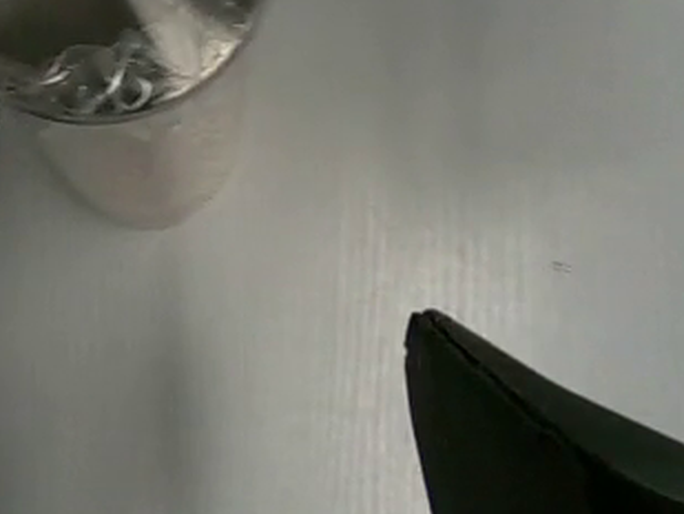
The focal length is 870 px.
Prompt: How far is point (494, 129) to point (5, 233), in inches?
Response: Roughly 7.1 in

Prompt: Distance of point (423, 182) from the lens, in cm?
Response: Roughly 31.9 cm

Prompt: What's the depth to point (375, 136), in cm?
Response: Roughly 31.8 cm

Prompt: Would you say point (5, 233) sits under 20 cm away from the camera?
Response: Nope

